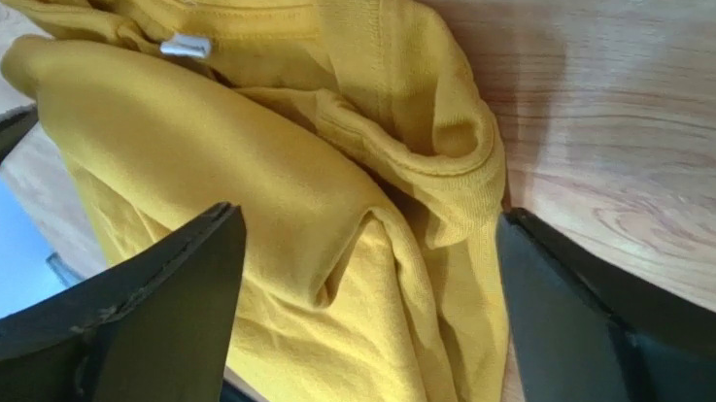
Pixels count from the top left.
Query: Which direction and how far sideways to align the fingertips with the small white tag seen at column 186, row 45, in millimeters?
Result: Left 60 mm.
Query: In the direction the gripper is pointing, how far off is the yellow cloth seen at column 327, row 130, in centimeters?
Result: 3.3 cm.
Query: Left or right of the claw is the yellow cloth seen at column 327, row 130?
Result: Left.
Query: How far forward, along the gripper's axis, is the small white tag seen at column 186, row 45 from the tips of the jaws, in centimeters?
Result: 7.3 cm.
